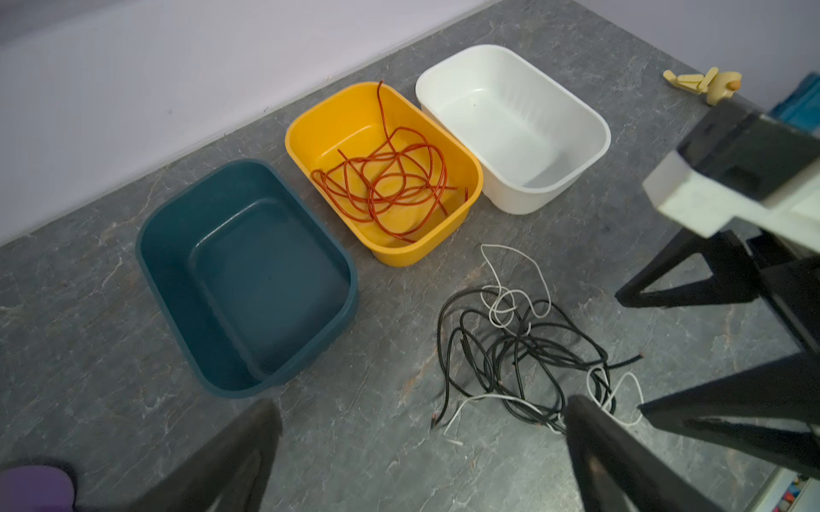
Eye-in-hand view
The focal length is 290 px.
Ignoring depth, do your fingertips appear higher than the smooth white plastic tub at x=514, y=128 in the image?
no
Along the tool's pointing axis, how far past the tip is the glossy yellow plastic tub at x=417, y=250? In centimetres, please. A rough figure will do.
approx. 22 cm
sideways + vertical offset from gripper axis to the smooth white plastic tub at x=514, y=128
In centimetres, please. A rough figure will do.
16 cm to the right, 5 cm up
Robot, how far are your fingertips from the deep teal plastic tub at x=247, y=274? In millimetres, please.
approx. 337 mm
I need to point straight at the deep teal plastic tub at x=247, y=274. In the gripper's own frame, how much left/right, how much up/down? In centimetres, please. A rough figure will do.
20 cm to the left, 10 cm down
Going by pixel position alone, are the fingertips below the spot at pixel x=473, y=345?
yes
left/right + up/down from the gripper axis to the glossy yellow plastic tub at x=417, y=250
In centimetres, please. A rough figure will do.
1 cm to the right, 5 cm down
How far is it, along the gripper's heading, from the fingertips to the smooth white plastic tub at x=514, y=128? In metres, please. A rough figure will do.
approx. 0.41 m
